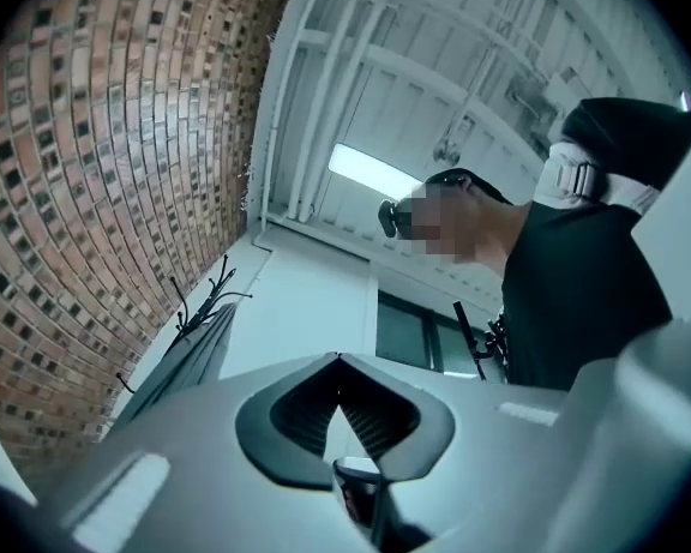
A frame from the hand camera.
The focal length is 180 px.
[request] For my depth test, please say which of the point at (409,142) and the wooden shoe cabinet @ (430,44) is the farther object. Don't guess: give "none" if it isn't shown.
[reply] none
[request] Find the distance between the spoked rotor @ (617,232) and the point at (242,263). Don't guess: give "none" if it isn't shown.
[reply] none
